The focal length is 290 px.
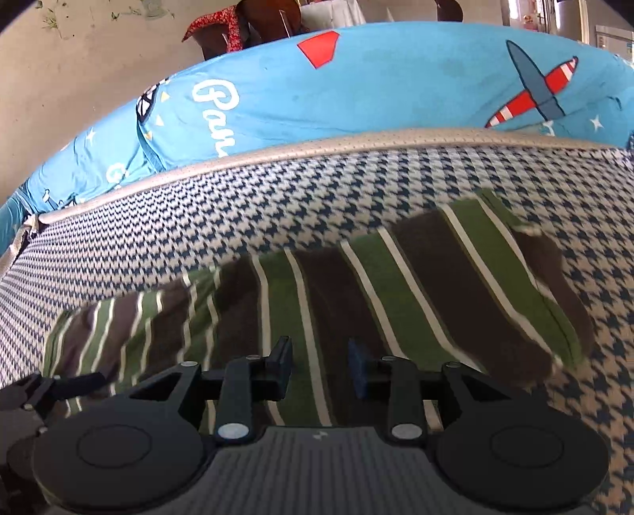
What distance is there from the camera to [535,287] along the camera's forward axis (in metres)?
0.150

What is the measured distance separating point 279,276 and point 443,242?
0.120m

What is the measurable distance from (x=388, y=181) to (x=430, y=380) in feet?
0.819

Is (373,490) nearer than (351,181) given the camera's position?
Yes

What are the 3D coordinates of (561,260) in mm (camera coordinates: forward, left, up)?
(155, -169, 10)

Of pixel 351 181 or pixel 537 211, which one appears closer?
pixel 537 211

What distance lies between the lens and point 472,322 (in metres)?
0.157

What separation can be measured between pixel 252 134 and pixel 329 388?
1.258 ft

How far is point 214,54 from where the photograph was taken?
53.03 inches

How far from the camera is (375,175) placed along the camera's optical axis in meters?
0.305

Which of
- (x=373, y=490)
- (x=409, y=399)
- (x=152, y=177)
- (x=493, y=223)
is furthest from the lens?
(x=152, y=177)

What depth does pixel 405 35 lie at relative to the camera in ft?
0.914

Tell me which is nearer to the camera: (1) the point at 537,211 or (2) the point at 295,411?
(2) the point at 295,411

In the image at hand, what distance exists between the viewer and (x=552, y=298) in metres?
0.142

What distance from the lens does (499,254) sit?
0.170 m

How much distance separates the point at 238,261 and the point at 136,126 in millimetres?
417

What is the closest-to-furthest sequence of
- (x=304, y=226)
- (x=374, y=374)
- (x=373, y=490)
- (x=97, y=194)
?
1. (x=373, y=490)
2. (x=374, y=374)
3. (x=304, y=226)
4. (x=97, y=194)

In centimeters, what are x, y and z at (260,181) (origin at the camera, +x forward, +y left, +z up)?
(35.5, 7.5, 11.8)

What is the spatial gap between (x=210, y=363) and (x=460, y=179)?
28.4 cm

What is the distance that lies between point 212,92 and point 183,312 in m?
0.348

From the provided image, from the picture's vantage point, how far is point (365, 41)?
297 millimetres

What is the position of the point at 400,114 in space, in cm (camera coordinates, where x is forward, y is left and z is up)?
(34.1, -10.7, 21.4)

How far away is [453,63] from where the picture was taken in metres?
0.283
